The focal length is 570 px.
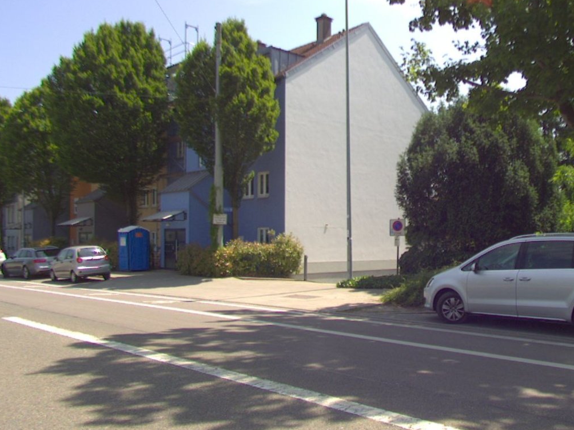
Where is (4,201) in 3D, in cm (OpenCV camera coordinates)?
(-2264, -99, 5126)

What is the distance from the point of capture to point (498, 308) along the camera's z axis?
9792 millimetres

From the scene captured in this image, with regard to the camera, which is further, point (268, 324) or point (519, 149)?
point (519, 149)

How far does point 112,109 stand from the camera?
33782 millimetres

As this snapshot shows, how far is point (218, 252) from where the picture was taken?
24.9 metres

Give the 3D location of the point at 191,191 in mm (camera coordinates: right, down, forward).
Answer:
(-4591, -1095, 29377)

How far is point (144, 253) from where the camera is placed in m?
30.5

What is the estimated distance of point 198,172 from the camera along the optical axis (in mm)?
31331

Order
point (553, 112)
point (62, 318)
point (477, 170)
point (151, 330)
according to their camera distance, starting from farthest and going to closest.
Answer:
point (477, 170)
point (553, 112)
point (62, 318)
point (151, 330)

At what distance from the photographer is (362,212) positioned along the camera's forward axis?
1214 inches

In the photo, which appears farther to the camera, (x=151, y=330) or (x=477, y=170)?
(x=477, y=170)

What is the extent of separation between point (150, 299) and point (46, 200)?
28.6 meters

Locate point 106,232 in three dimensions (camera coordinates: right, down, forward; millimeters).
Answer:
(-11152, 1125, 38390)

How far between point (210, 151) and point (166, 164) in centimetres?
1113

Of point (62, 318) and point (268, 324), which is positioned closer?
point (268, 324)

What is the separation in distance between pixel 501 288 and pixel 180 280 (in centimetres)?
1746

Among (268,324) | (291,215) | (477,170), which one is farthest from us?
(291,215)

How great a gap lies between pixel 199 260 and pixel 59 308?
11399 millimetres

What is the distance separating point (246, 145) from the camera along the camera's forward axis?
24831 millimetres

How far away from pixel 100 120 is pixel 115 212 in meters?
9.03

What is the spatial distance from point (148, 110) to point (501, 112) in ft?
72.5

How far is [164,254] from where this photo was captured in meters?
31.0

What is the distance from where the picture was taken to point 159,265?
120ft
